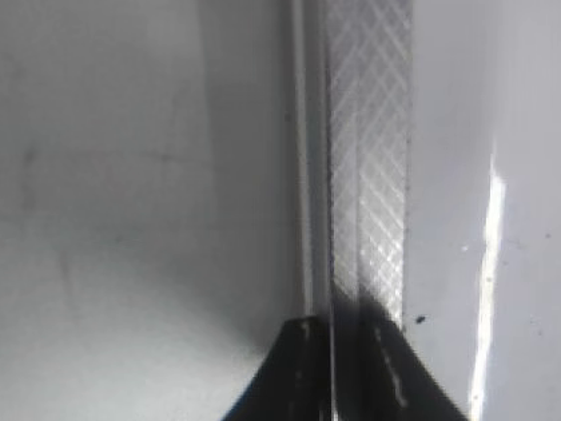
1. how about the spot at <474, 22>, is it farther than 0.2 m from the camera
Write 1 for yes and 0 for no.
0
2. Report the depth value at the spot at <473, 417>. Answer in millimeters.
159 mm
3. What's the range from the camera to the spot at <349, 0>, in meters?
0.114 m
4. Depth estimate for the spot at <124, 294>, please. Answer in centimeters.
12.7 cm
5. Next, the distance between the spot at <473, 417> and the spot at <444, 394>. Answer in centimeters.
7.7 cm
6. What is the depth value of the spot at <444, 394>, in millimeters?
91 mm
